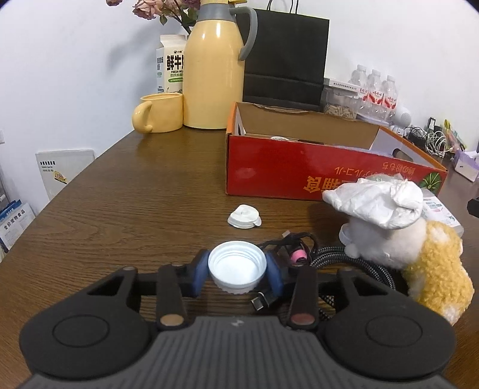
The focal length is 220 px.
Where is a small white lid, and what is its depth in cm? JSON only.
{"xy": [244, 217], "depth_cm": 20.6}
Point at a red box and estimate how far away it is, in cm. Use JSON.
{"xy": [298, 171], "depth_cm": 22.8}
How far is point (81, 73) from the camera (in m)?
0.589
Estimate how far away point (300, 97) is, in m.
0.548
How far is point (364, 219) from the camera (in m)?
0.141
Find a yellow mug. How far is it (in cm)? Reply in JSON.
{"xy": [160, 112], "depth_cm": 41.8}
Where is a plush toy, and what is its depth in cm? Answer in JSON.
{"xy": [413, 247], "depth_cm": 12.6}
